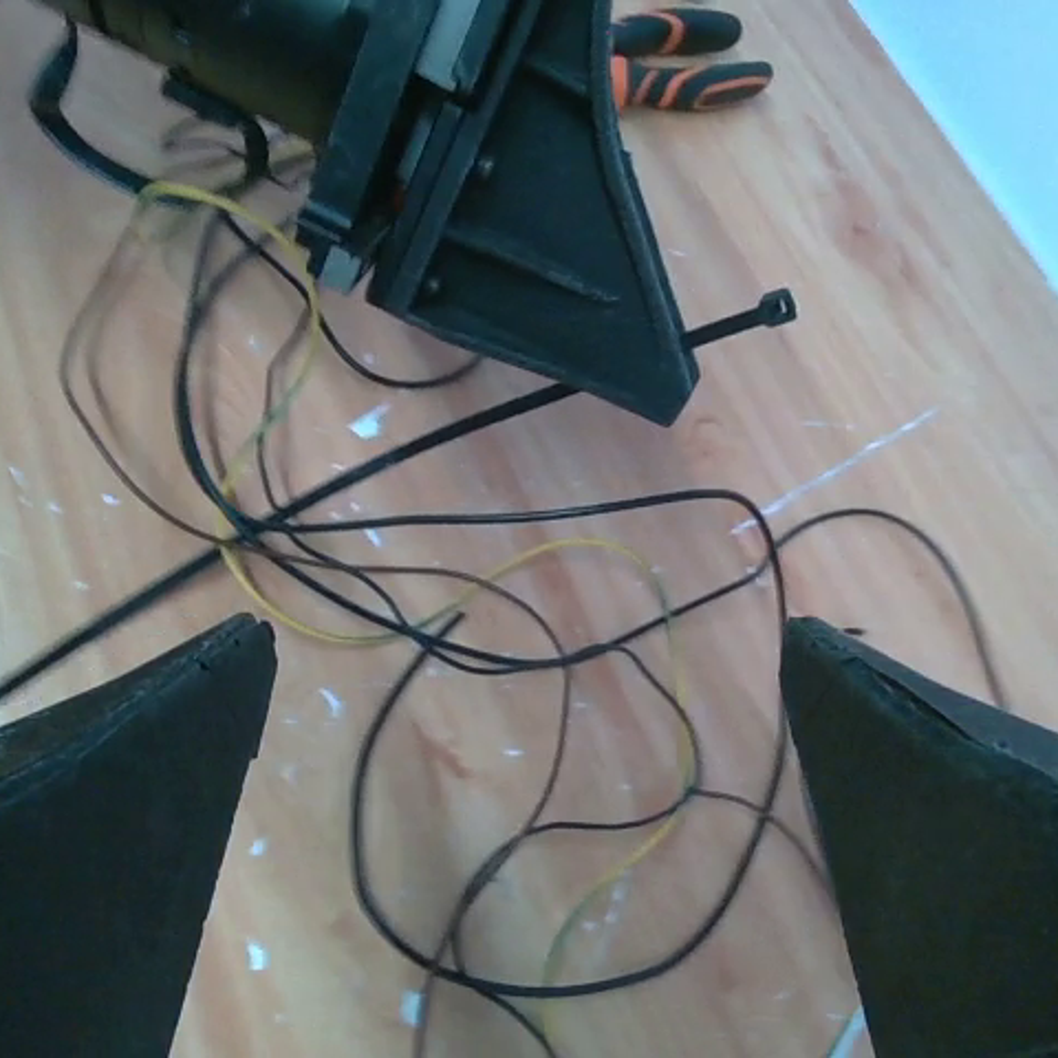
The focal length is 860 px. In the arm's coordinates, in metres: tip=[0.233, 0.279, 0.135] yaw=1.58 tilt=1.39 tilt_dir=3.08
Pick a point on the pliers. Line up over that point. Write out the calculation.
Pliers: at (660, 82)
Where the gripper would land: (350, 779)
Gap right in the picture: about 0.116 m
Gap up in the picture: about 0.353 m
Picture right, in the arm's axes = (cos(yaw), sin(yaw)) = (cos(1.58), sin(1.58)) = (-0.009, 1.000)
Picture up, in the arm's axes = (-sin(yaw), cos(yaw)) = (-1.000, -0.009)
Move = gap right * picture right + gap up * picture up = 0.116 * (-0.009, 1.000) + 0.353 * (-1.000, -0.009) = (-0.354, 0.113) m
Target = tip + move = (0.233, 0.279) + (-0.354, 0.113) = (-0.121, 0.392) m
Distance to move = sqrt((-0.354)^2 + 0.113^2) = 0.372 m
Already lined up (within 0.02 m)? 0.372 >= 0.02, so no
